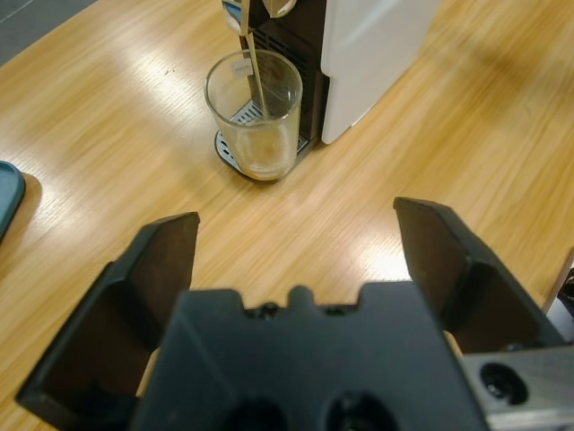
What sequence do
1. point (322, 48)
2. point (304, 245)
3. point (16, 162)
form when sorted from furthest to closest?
point (16, 162) → point (304, 245) → point (322, 48)

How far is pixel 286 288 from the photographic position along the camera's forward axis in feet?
0.84

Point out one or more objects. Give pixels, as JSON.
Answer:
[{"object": "glass", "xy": [253, 118]}]

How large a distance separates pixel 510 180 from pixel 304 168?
0.756 ft

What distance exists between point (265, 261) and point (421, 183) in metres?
0.19

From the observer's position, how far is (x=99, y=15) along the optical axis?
1.200 ft

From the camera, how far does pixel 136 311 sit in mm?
77

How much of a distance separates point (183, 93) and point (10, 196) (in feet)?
0.72

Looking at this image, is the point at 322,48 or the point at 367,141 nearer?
the point at 322,48

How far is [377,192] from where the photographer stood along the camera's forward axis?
11.37 inches

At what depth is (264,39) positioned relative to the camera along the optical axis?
0.681 ft

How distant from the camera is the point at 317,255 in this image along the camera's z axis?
26.8cm

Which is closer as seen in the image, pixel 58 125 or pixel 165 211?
pixel 165 211

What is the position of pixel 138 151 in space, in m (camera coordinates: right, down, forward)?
(-0.175, -0.092, 0.301)

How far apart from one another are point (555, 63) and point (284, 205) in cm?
43.3

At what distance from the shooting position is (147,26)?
0.36 metres

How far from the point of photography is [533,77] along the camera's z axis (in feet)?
1.12

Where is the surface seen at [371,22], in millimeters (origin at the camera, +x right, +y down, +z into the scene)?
(58, -154, 194)
